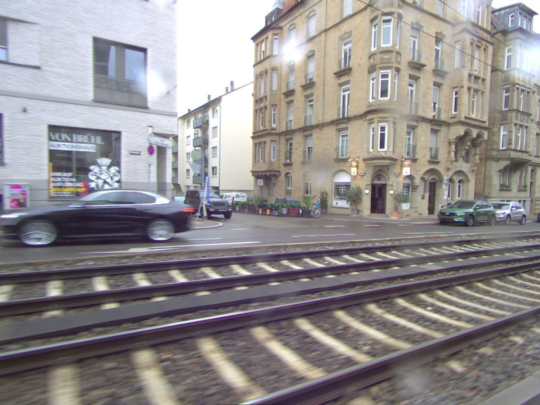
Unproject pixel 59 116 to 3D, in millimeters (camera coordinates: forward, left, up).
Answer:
(12784, 8331, 3246)

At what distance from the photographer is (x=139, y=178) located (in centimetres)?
1462

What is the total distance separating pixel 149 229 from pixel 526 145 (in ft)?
136

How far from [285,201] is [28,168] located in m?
16.6

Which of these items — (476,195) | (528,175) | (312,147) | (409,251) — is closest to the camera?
(409,251)

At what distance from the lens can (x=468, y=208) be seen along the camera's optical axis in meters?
21.5

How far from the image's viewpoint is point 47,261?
19.4 feet

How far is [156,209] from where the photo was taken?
30.7 feet

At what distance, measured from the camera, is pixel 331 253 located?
8678 mm

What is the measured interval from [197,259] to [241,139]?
42.1m

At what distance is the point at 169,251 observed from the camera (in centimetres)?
709

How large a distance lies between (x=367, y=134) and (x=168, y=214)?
18743 mm

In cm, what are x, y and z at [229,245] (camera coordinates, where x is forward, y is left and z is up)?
(797, 98, -99)

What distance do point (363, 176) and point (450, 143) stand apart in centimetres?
878

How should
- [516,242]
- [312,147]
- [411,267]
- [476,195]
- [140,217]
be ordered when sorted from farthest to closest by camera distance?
1. [476,195]
2. [312,147]
3. [516,242]
4. [140,217]
5. [411,267]

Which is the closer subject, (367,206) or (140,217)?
(140,217)

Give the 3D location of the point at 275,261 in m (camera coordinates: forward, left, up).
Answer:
(7.61, -0.13, -1.29)

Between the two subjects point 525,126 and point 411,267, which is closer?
point 411,267

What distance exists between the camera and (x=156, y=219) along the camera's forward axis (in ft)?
30.9

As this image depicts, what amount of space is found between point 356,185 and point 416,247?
14.9 metres

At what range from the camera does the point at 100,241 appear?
876 centimetres

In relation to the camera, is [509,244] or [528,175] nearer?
[509,244]

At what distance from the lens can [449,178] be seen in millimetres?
29658
